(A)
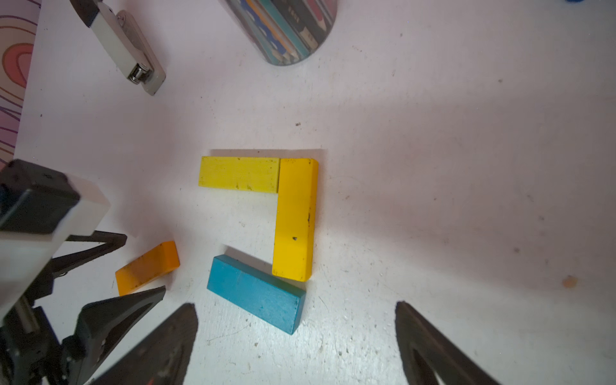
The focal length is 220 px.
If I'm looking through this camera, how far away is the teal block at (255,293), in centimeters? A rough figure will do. 18 cm
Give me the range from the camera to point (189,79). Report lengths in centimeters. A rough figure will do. 26 cm
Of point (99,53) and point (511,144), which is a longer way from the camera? point (99,53)
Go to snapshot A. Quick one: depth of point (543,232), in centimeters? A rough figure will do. 13 cm
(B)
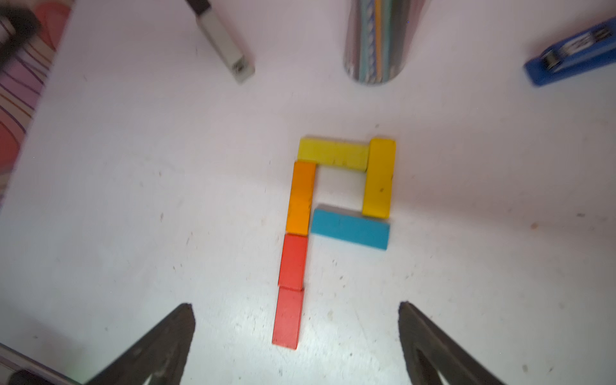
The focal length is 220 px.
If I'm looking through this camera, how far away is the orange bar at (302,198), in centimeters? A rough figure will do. 28 cm
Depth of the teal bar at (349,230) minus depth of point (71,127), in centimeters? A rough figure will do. -12 cm
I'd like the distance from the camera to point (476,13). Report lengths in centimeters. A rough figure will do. 30 cm
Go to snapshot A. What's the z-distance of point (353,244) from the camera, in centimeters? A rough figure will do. 17 cm
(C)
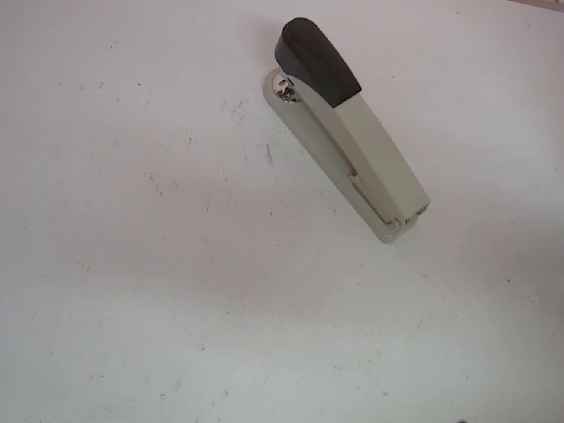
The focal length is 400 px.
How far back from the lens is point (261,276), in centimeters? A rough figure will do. 26 cm
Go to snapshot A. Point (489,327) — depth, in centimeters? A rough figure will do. 14 cm
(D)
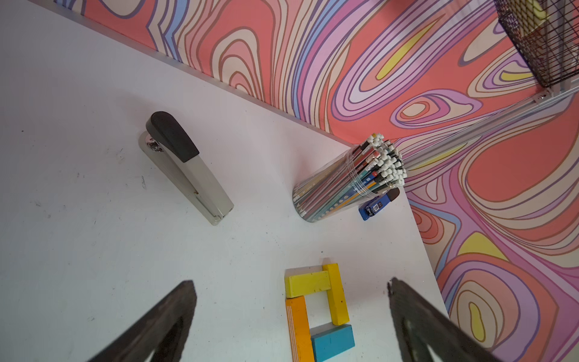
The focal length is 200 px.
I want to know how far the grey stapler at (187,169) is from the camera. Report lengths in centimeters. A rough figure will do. 25 cm
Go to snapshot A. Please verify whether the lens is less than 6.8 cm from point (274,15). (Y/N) N
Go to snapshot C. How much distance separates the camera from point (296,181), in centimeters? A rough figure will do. 29 cm
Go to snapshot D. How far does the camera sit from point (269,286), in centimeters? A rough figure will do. 30 cm
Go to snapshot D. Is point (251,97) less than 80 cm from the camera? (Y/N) Y
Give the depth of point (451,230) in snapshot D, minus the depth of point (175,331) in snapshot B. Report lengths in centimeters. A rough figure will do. 60 cm
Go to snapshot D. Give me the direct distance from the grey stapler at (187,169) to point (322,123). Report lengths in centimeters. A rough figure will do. 41 cm
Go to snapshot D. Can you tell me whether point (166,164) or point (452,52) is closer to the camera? point (166,164)
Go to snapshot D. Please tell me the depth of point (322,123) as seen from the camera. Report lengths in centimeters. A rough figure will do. 57 cm
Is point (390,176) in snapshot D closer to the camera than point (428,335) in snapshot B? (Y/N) N
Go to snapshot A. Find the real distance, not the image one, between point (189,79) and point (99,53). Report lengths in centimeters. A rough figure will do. 22 cm
